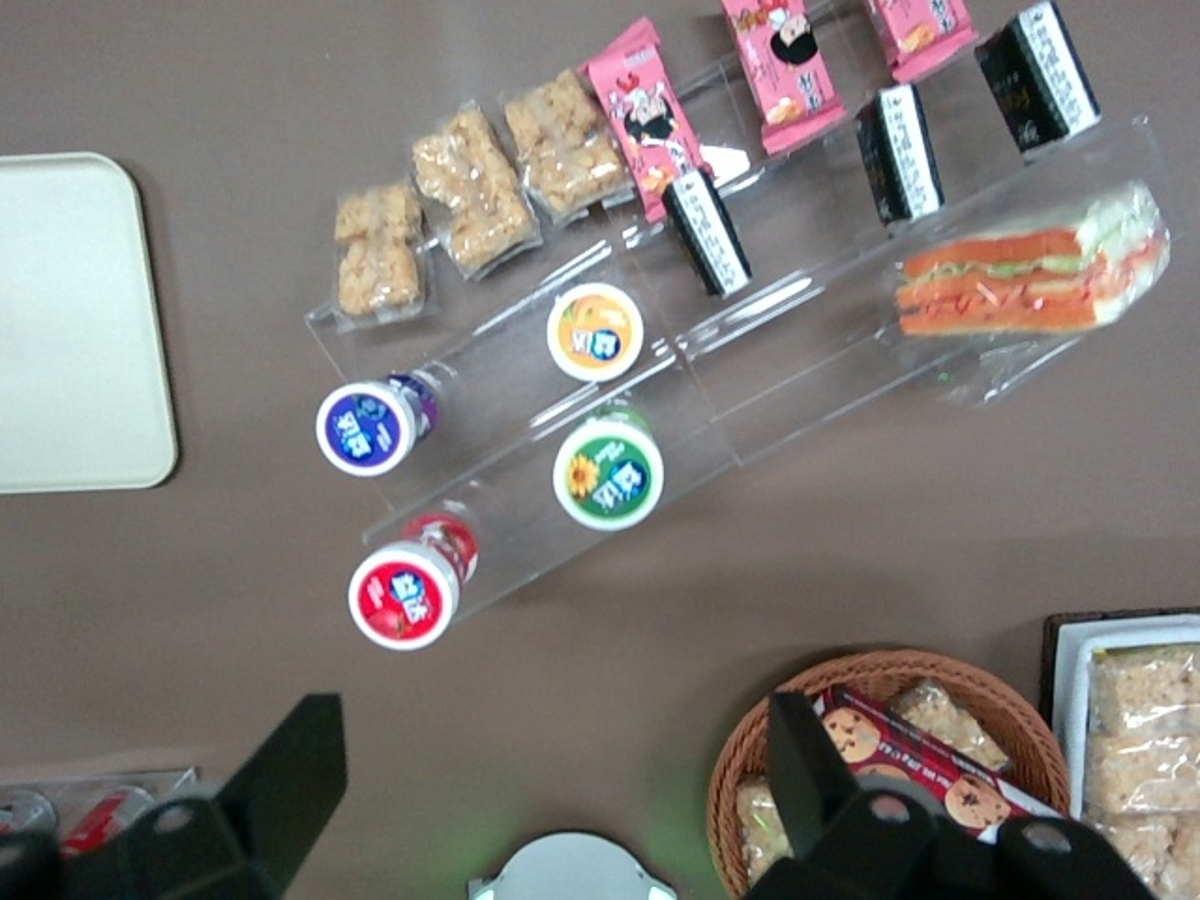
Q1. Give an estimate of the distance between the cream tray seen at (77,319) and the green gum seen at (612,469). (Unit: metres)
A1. Approx. 0.506 m.

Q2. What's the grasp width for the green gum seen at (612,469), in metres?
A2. Approx. 0.057 m.

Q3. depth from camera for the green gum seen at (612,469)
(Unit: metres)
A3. Approx. 0.362 m.

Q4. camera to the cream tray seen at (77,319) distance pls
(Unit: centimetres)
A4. Approx. 58.7 cm.

